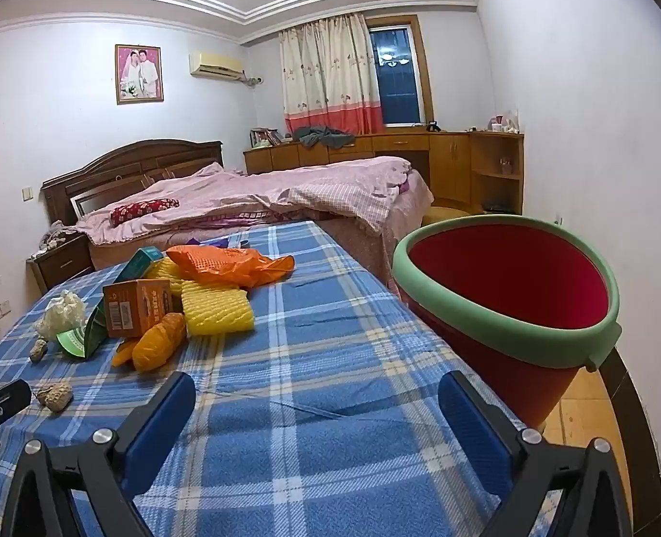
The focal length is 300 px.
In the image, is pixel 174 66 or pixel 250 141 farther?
pixel 250 141

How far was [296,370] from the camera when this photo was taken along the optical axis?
0.172 meters

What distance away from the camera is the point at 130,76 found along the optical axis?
5.950 feet

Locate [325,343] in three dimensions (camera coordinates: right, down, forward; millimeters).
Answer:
(-3, 50, 196)

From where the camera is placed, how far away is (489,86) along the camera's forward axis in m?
2.494

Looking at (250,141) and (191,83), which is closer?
(191,83)

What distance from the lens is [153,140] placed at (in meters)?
2.176

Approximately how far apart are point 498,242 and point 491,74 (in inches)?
133.33

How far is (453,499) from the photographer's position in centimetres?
8.4

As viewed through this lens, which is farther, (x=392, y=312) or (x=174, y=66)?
(x=174, y=66)

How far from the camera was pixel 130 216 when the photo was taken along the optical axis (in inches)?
57.22

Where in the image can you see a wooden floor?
(579, 417)

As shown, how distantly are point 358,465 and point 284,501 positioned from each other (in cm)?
3.6

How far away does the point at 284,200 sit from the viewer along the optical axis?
0.955 m

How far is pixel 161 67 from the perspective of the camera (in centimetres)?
211.6

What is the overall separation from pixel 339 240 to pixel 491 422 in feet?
2.748

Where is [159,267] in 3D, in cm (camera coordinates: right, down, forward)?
(-17.2, -0.4, 26.3)

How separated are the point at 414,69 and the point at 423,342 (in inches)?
146.24
